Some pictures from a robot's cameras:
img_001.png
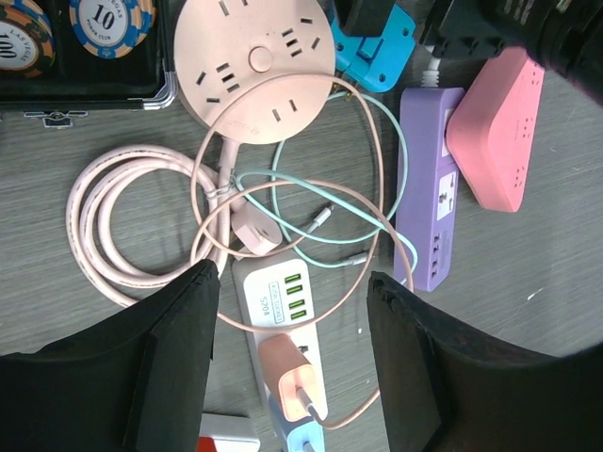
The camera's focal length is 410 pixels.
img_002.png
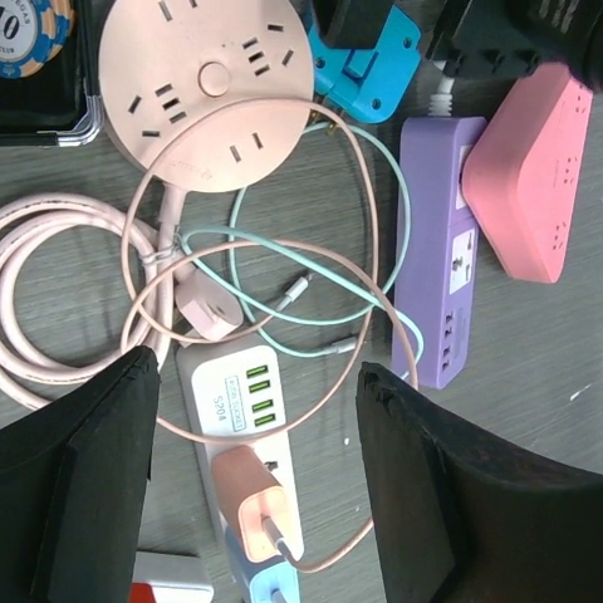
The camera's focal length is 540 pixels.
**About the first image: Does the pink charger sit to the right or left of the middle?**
right

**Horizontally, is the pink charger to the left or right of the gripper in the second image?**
right

